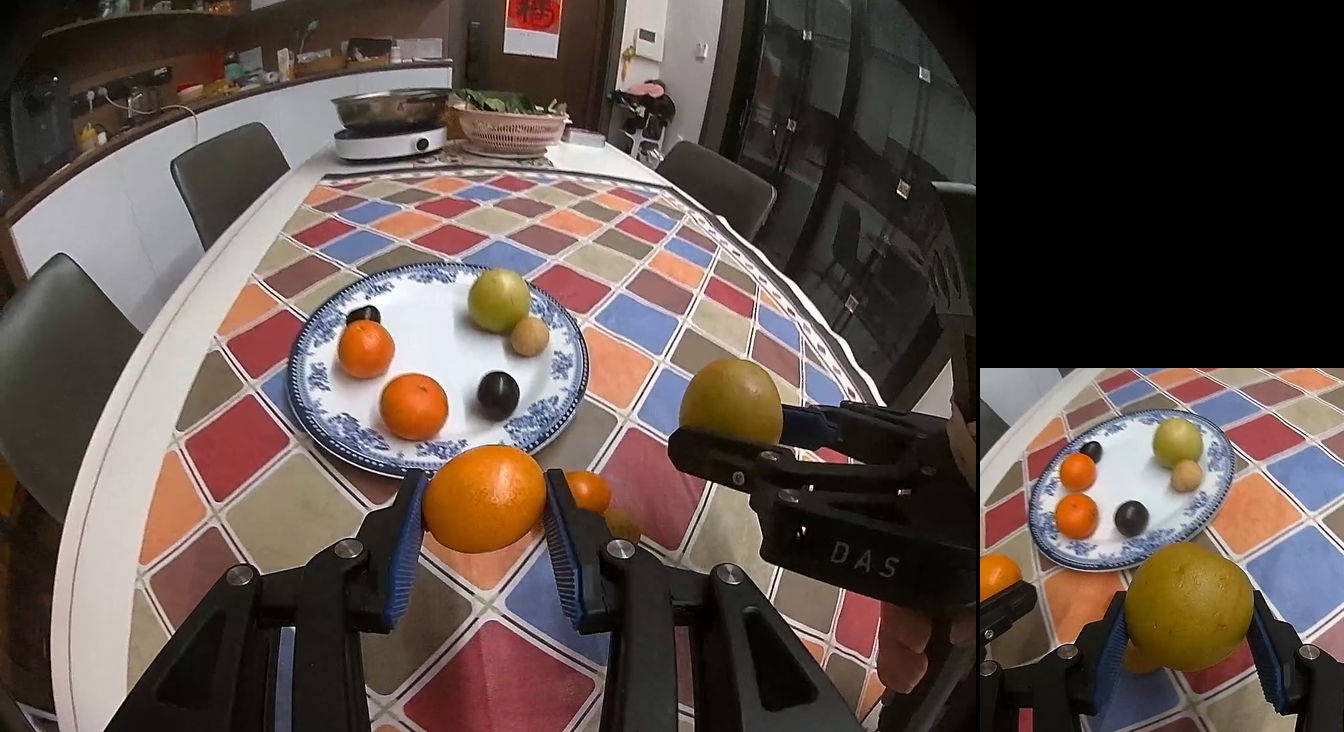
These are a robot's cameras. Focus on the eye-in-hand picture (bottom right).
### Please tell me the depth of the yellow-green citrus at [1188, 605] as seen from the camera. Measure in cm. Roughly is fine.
9 cm

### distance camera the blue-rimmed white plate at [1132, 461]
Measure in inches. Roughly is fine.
12 in

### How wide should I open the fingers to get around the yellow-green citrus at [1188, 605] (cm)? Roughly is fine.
5 cm

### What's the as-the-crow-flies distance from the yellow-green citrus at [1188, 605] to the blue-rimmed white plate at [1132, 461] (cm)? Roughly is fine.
24 cm

